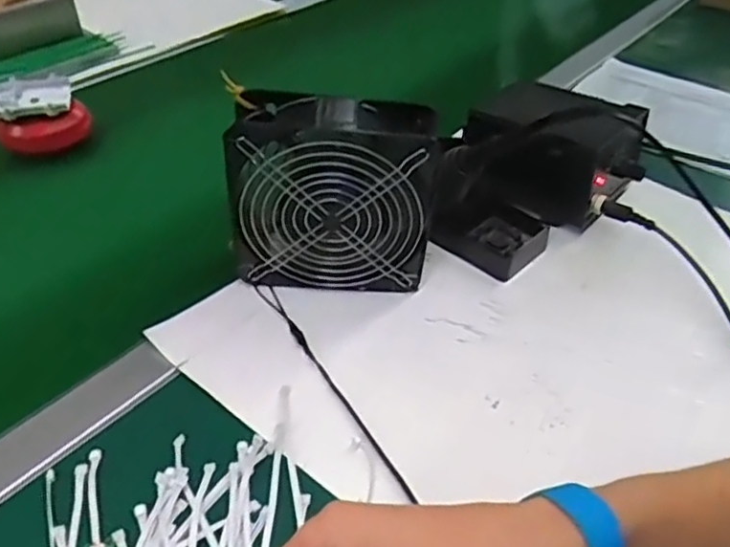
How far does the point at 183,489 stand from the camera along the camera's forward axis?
0.399m

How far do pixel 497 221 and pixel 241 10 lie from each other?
636 millimetres

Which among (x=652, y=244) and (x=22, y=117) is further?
(x=22, y=117)

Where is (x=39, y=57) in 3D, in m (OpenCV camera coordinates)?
(-0.415, -0.276, 0.858)

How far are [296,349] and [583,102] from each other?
1.261 ft

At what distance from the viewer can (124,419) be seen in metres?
0.444

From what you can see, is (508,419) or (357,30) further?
(357,30)

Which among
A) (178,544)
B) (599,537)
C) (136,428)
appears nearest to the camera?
(599,537)

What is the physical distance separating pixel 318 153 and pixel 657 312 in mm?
307

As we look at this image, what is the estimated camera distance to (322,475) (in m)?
0.421

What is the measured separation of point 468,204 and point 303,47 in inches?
24.52

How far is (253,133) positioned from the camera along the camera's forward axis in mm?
453

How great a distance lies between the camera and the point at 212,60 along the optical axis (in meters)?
1.081

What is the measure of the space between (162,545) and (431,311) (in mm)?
254

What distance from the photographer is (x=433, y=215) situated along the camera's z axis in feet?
1.910

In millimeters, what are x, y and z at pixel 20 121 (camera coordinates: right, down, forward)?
(-336, -148, 657)

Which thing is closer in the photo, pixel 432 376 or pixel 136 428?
pixel 136 428

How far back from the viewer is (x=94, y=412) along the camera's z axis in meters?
0.519

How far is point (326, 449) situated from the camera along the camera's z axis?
42.8cm

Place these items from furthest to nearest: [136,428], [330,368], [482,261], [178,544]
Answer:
1. [482,261]
2. [330,368]
3. [136,428]
4. [178,544]

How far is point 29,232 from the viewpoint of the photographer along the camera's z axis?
73.7cm

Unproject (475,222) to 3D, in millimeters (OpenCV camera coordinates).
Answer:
(101, -47, 593)

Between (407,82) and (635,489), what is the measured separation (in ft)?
3.711
